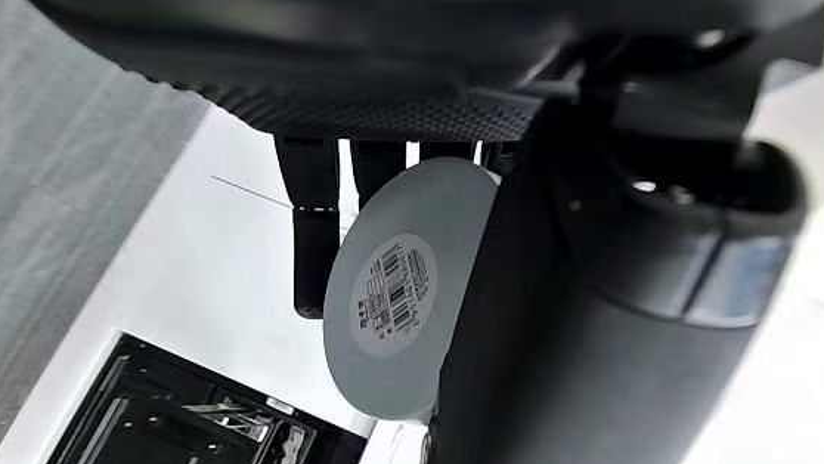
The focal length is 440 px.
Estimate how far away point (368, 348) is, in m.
0.108
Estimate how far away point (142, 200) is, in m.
1.061
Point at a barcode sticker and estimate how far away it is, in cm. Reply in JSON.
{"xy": [396, 287], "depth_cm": 10.6}
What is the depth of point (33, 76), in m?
0.735
